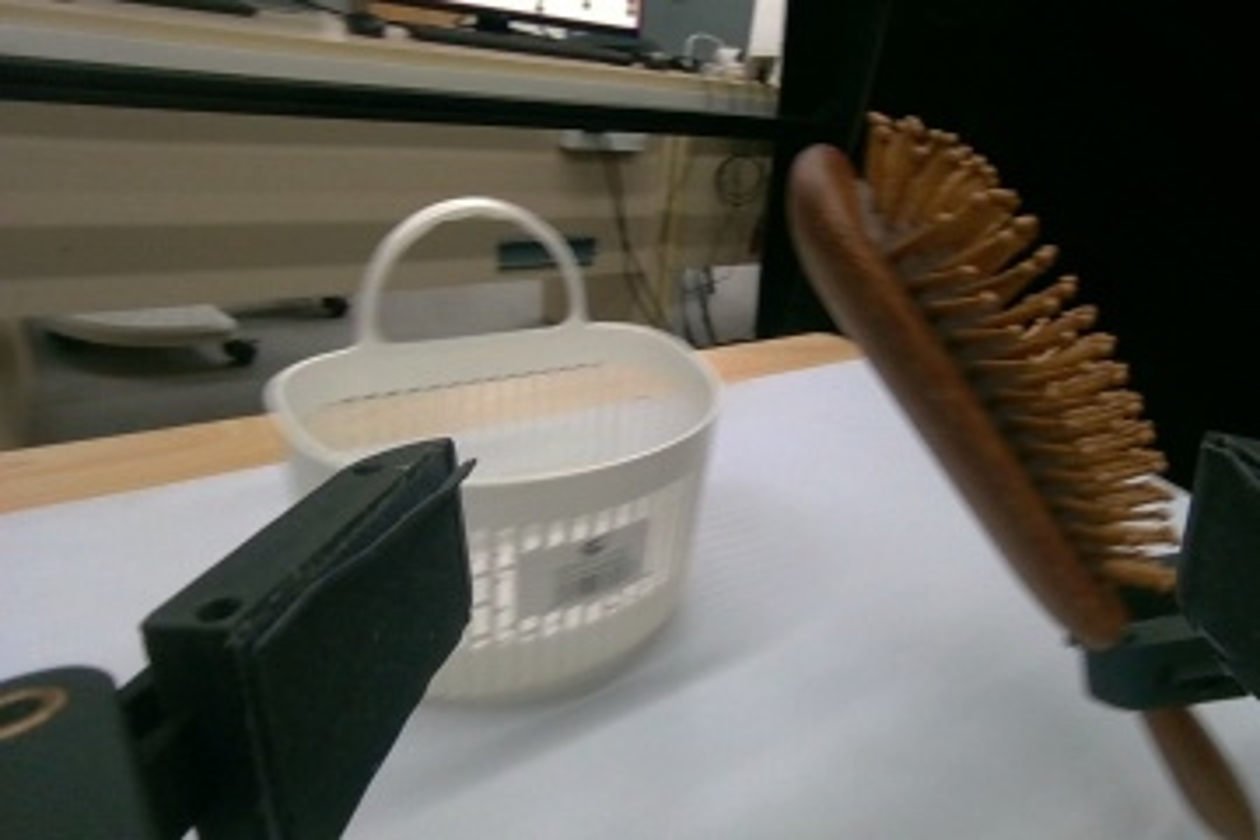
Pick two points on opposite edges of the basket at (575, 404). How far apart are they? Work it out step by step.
Actual size ≈ 16.0 cm
Edges: (354, 342), (668, 615)
Size in the image = √((668 − 354)² + (615 − 342)²) = 416 px
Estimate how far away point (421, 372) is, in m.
0.301
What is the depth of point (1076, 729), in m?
0.302
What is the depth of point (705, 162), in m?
1.648
